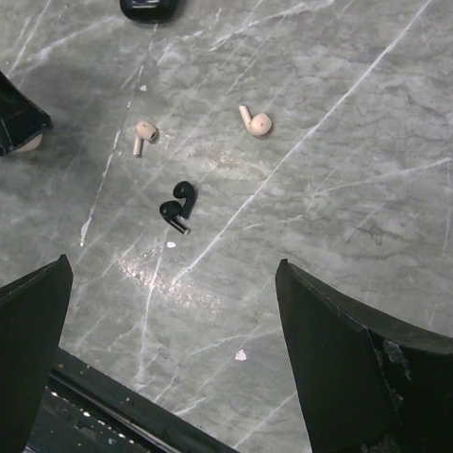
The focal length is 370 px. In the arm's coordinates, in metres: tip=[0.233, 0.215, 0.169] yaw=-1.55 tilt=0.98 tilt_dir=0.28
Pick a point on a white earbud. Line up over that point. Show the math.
White earbud: pixel (259, 125)
Spot straight below the gripper: (249, 258)
Error right in the picture ~ 0.011 m
Error up in the picture ~ 0.104 m
Picture right, in the arm's axes = (cos(yaw), sin(yaw)) = (cos(-1.55), sin(-1.55)) = (0.021, -1.000)
Picture up, in the arm's axes = (-sin(yaw), cos(yaw)) = (1.000, 0.021)
Move = error right * picture right + error up * picture up = 0.011 * (0.021, -1.000) + 0.104 * (1.000, 0.021) = (0.104, -0.009) m
New position = tip + move = (0.233, 0.215) + (0.104, -0.009) = (0.337, 0.206) m
Length of the move = sqrt(0.104**2 + (-0.009)**2) = 0.104 m
Lined up before the move (within 0.02 m)? 0.104 >= 0.02, so no
